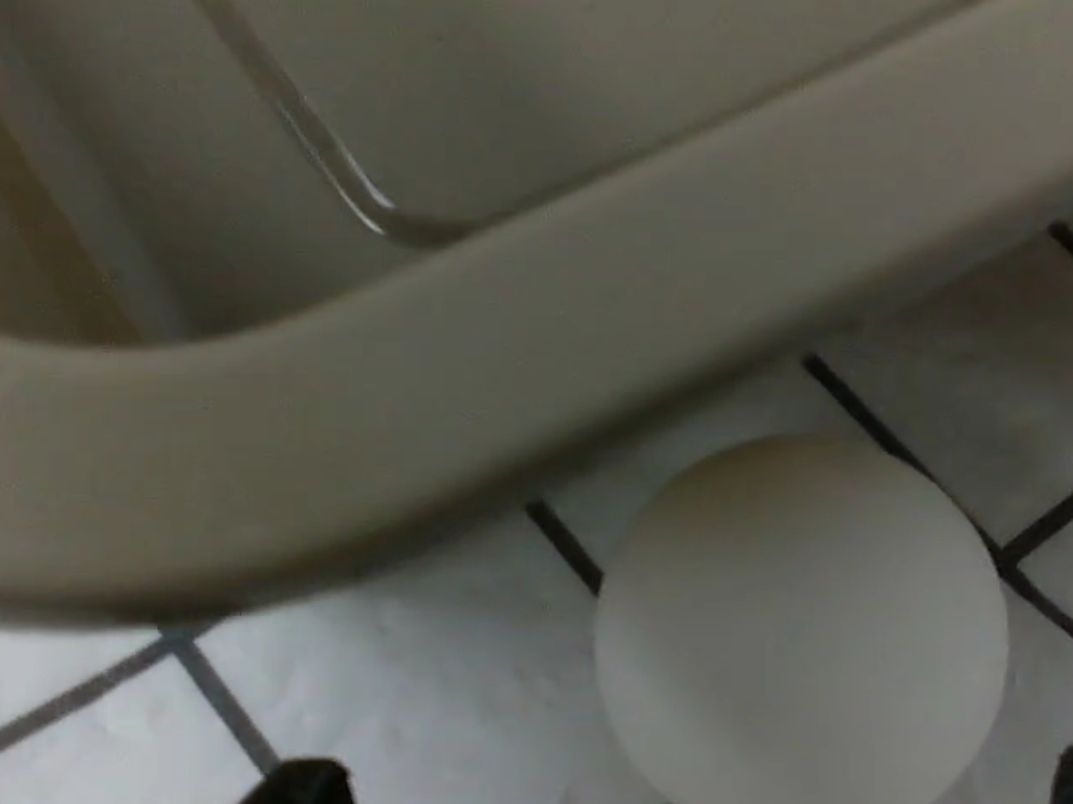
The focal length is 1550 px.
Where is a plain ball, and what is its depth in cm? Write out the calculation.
Location: (801, 632)
Edges: (596, 643), (1007, 643)
Size in the image = 1007 - 596 = 411 px
Physical size ≈ 4.0 cm
Depth = focal length * physical size / size in the image = 1550 * 4.0 / 411 = 15.1 cm
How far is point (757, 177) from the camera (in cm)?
9.2
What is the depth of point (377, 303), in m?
0.085
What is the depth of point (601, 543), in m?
0.176
